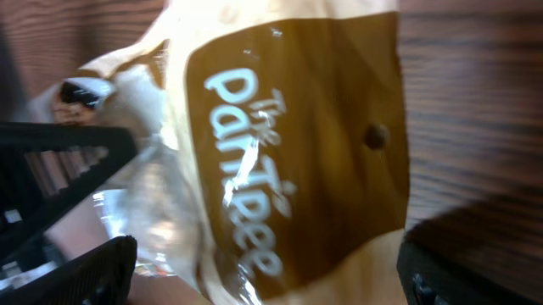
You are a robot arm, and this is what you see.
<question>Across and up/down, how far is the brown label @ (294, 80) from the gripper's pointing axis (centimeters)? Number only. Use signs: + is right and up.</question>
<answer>[0.8, 5.5]</answer>
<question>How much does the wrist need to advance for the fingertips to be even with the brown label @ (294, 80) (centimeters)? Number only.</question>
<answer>1.9</answer>
